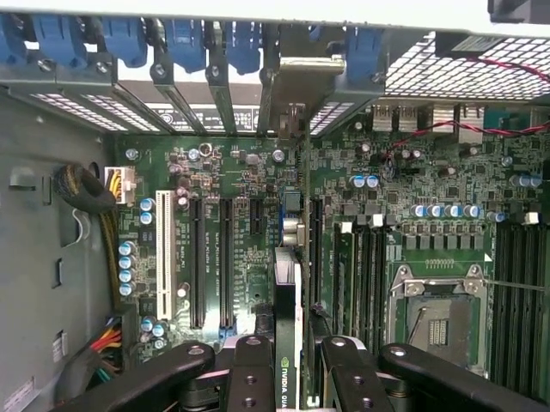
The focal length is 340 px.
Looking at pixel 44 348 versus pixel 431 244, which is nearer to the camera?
pixel 44 348

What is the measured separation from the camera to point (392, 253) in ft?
0.81

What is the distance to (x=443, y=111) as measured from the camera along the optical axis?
8.41 inches

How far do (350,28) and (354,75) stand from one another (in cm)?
1.8

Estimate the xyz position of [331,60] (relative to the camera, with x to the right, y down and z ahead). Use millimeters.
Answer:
(20, -52, 117)

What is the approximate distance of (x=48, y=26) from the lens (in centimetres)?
10.6

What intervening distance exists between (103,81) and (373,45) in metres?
0.10

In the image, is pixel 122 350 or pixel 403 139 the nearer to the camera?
pixel 122 350

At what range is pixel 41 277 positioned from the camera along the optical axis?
0.16m

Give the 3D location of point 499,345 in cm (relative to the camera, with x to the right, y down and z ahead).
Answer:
(17.1, 10.3, 25.4)

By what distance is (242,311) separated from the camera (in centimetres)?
23.9

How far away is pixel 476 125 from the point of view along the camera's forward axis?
0.22 meters

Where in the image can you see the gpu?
(288,344)

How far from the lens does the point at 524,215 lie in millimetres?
237

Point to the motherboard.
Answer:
[216, 172]

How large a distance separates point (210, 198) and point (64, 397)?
136 millimetres

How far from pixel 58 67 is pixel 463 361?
0.31 m

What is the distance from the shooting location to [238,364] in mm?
92

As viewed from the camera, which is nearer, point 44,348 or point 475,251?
point 44,348
